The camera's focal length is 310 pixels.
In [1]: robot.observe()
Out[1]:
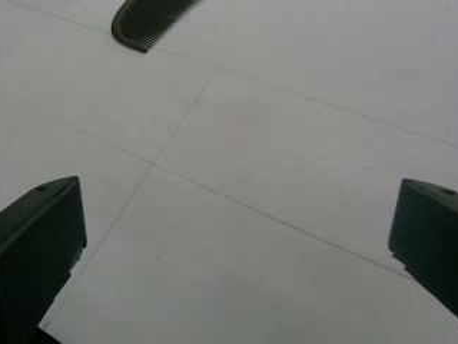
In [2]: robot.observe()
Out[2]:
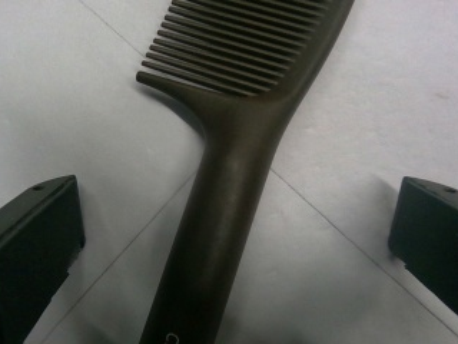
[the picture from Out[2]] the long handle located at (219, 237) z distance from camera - 7.9 centimeters
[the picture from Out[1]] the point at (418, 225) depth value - 8.6 centimeters
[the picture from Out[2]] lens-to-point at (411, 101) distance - 10.3 centimeters
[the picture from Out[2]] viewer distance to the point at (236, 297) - 9.6 centimeters
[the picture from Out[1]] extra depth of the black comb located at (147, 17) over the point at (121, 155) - 5.7 centimeters
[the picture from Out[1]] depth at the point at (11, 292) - 5.8 centimeters
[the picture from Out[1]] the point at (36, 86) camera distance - 23.3 centimeters
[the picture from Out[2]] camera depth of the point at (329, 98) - 10.1 centimeters
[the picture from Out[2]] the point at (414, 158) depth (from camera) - 10.2 centimeters
